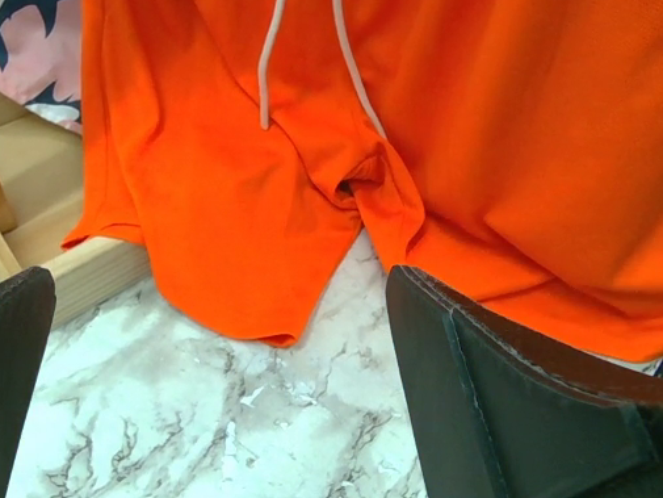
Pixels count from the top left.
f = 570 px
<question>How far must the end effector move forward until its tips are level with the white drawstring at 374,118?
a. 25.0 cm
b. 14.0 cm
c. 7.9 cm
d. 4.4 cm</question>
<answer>a</answer>
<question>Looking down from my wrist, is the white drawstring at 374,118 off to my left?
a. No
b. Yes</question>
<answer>a</answer>
